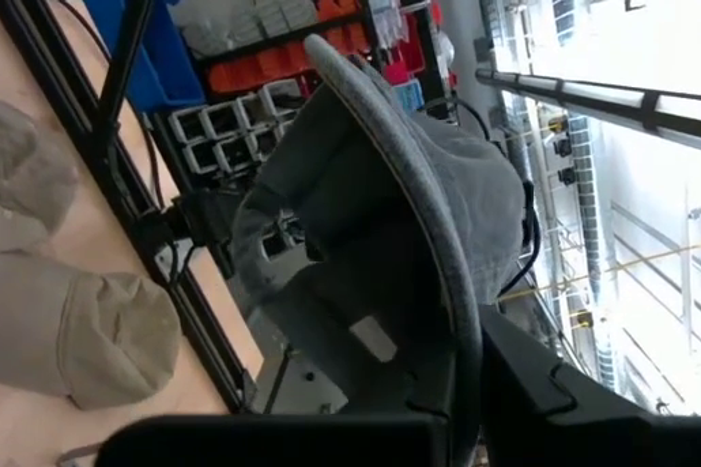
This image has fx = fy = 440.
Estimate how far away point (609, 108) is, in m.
2.46
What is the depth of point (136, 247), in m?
0.68
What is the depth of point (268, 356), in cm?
295.2
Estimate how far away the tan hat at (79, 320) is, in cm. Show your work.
Physical size: about 13.9 cm
Edge pixels: (65, 395), (89, 274)
Size in pixels = sqrt((89 - 65)^2 + (395 - 274)^2) = 123 px
Distance = focal length * physical size / size in pixels = 440 * 13.9 / 123 = 49.7 cm
